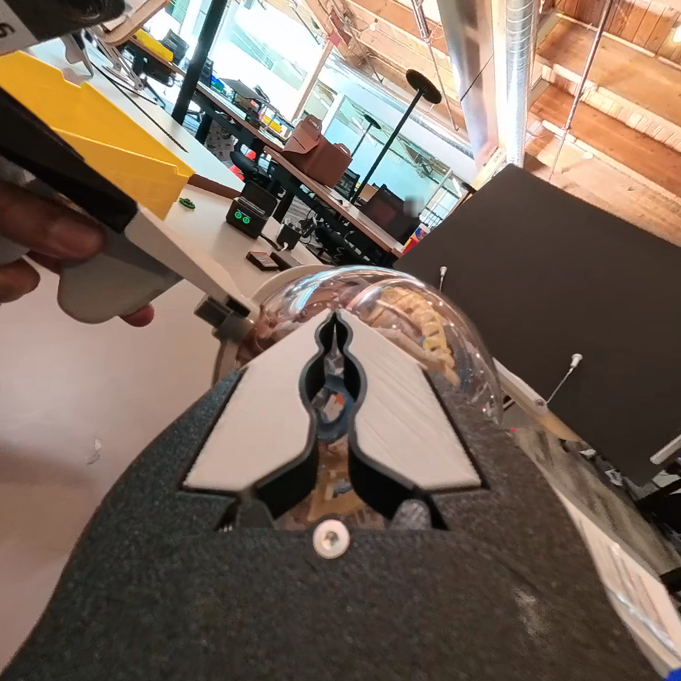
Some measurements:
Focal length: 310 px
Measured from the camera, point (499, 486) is 6.4 centimeters away.
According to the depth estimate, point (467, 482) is 6.5 centimeters from the camera.
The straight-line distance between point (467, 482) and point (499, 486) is 0.7 centimeters.
